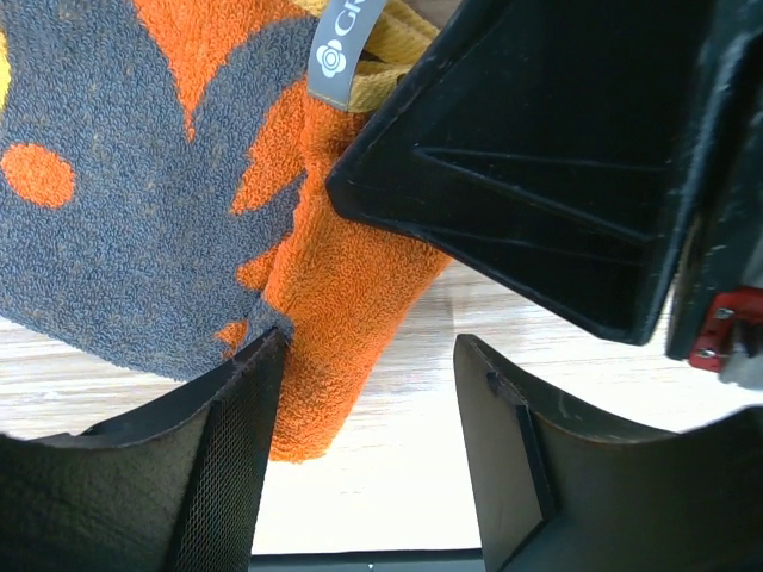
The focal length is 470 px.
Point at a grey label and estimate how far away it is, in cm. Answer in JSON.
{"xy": [348, 20], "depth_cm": 10.2}
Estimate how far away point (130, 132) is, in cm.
12.6
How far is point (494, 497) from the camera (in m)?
0.105
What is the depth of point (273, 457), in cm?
15.0
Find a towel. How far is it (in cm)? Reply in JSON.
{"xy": [171, 229], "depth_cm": 13.6}
